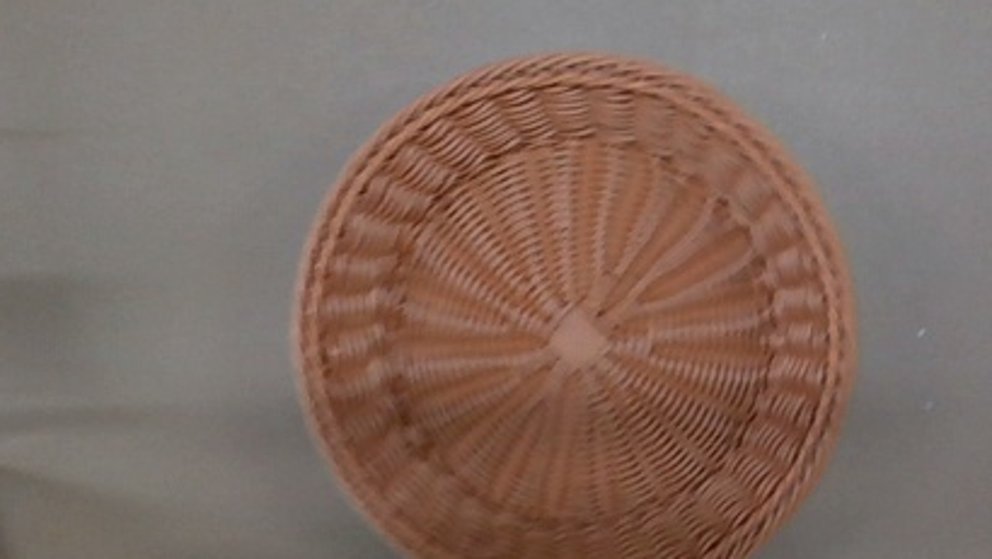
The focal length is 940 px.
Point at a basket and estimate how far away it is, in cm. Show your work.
Position in the image: (574, 330)
Edge pixels: (296, 331), (852, 331)
Apparent span = 852 − 296 = 556 px
Physical span ≈ 28.7 cm
Distance = focal length × physical span / apparent span = 940 × 28.7 / 556 = 48.5 cm
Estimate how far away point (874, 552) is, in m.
0.557
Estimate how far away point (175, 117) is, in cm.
52.5
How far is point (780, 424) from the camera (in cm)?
50.9
